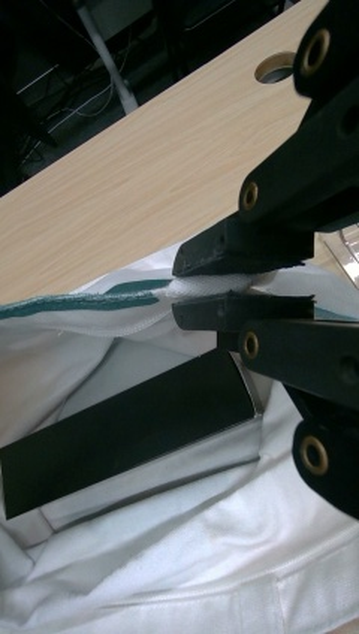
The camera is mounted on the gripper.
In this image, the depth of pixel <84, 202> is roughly 39.8 cm.
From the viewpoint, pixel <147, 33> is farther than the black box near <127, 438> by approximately 137.1 cm.
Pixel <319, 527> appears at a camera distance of 17.7 cm.
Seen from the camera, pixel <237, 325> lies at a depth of 7.9 cm.
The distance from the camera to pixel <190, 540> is 19.2 cm.
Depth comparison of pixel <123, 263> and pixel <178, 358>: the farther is pixel <123, 263>.
